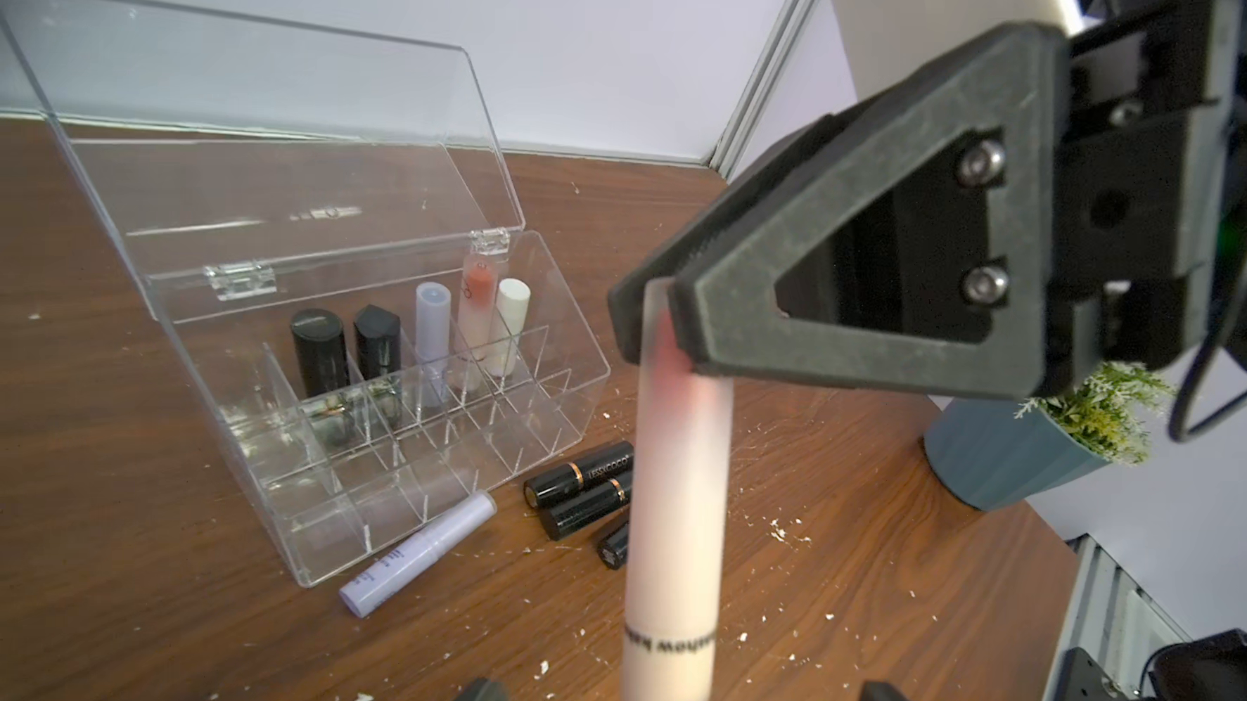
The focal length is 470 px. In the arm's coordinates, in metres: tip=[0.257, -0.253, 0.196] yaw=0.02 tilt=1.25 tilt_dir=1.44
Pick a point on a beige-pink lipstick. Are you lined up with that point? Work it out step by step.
Beige-pink lipstick: at (676, 546)
Where the gripper would land, going straight down: (676, 691)
Error right in the picture ≈ -0.013 m
Error up in the picture ≈ 0.013 m
Picture right, in the arm's axes = (cos(yaw), sin(yaw)) = (cos(0.02), sin(0.02)) = (1.000, 0.020)
Picture up, in the arm's axes = (-sin(yaw), cos(yaw)) = (-0.020, 1.000)
Move = error right * picture right + error up * picture up = -0.013 * (1.000, 0.020) + 0.013 * (-0.020, 1.000) = (-0.013, 0.013) m
New position = tip + move = (0.257, -0.253) + (-0.013, 0.013) = (0.244, -0.240) m
Distance to move = sqrt((-0.013)^2 + 0.013^2) = 0.018 m
Lined up (within 0.02 m)? 0.018 < 0.02, so yes
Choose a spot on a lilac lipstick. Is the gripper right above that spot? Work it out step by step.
Lilac lipstick: at (422, 553)
Where the gripper would land, going straight down: (676, 691)
Error right in the picture ≈ -0.071 m
Error up in the picture ≈ 0.092 m
Picture right, in the arm's axes = (cos(yaw), sin(yaw)) = (cos(0.02), sin(0.02)) = (1.000, 0.020)
Picture up, in the arm's axes = (-sin(yaw), cos(yaw)) = (-0.020, 1.000)
Move = error right * picture right + error up * picture up = -0.071 * (1.000, 0.020) + 0.092 * (-0.020, 1.000) = (-0.073, 0.091) m
New position = tip + move = (0.257, -0.253) + (-0.073, 0.091) = (0.184, -0.162) m
Distance to move = sqrt((-0.073)^2 + 0.091^2) = 0.117 m
Lined up (within 0.02 m)? 0.117 >= 0.02, so no
